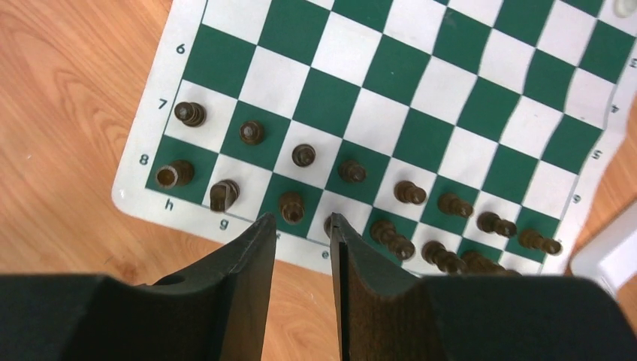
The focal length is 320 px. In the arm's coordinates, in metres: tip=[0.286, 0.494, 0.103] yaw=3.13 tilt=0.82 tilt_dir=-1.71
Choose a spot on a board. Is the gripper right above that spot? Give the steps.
Board: pixel (465, 93)
Spot straight below the gripper: (296, 208)
Error right in the image: about 0.122 m
Error up in the image: about 0.076 m
Image right, in the arm's axes = (cos(yaw), sin(yaw)) = (cos(3.13), sin(3.13)) = (-1.000, 0.012)
Image up, in the arm's axes = (-sin(yaw), cos(yaw)) = (-0.012, -1.000)
Move = error right * image right + error up * image up = 0.122 * (-1.000, 0.012) + 0.076 * (-0.012, -1.000) = (-0.123, -0.075) m
Target = tip + move = (0.286, 0.494) + (-0.123, -0.075) = (0.163, 0.419) m
Length of the move = sqrt((-0.123)^2 + (-0.075)^2) = 0.144 m
Lined up (within 0.02 m)? 0.144 >= 0.02, so no
